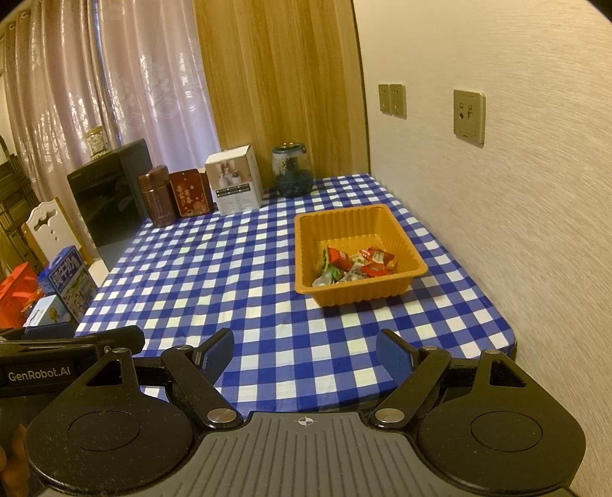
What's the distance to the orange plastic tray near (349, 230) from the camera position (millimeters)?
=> 654
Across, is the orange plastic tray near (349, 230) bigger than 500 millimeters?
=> Nope
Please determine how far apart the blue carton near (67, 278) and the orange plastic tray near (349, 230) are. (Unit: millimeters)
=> 1083
